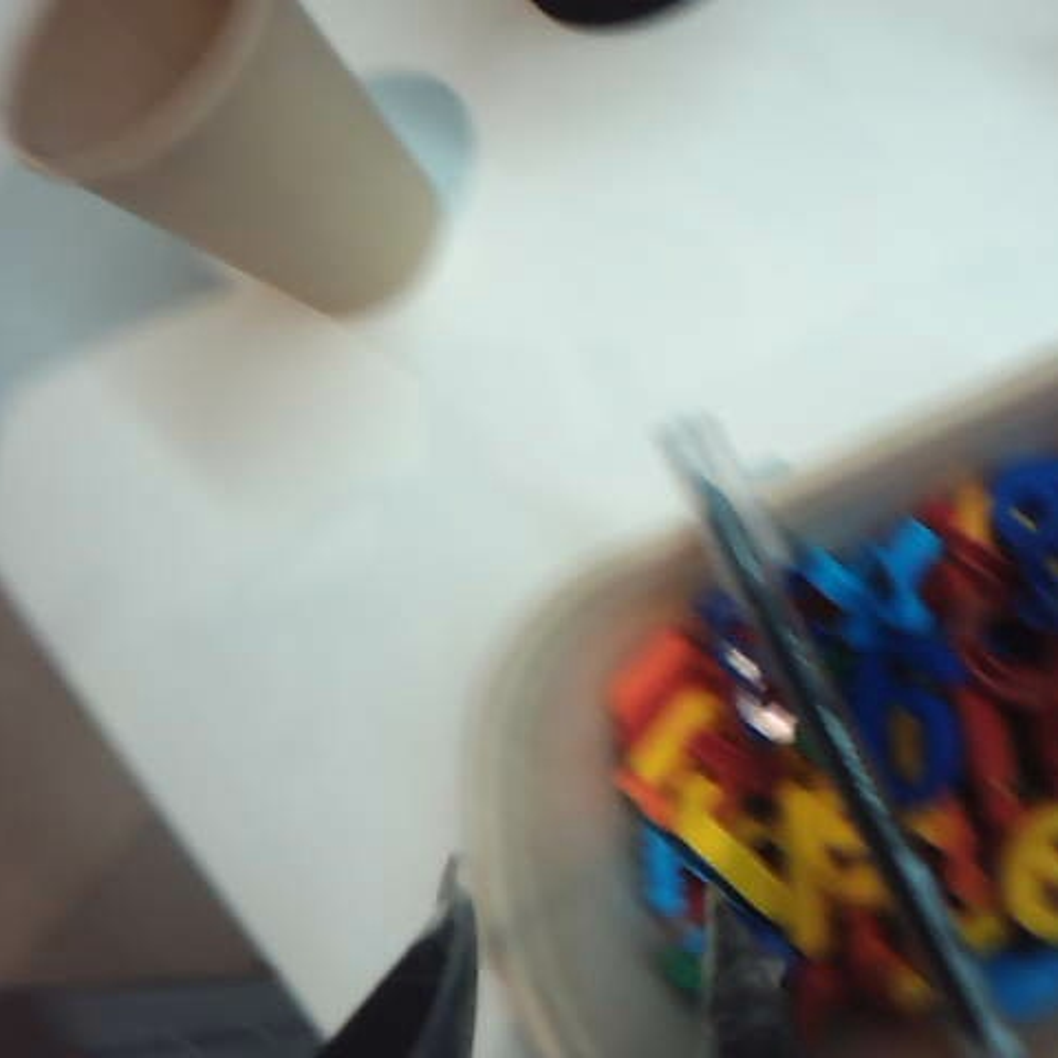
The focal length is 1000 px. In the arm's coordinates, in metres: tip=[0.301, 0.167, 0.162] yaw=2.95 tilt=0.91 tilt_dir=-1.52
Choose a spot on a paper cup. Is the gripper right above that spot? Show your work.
Paper cup: pixel (212, 115)
Going straight down, the gripper lands at: (797, 893)
Error right in the image: about -0.109 m
Error up in the image: about 0.152 m
Image right, in the arm's axes = (cos(yaw), sin(yaw)) = (cos(2.95), sin(2.95)) = (-0.982, 0.190)
Image up, in the arm's axes = (-sin(yaw), cos(yaw)) = (-0.190, -0.982)
Move = error right * image right + error up * image up = -0.109 * (-0.982, 0.190) + 0.152 * (-0.190, -0.982) = (0.078, -0.170) m
New position = tip + move = (0.301, 0.167) + (0.078, -0.170) = (0.379, -0.003) m
Distance to move = sqrt(0.078^2 + (-0.170)^2) = 0.187 m
Lined up (within 0.02 m)? 0.187 >= 0.02, so no
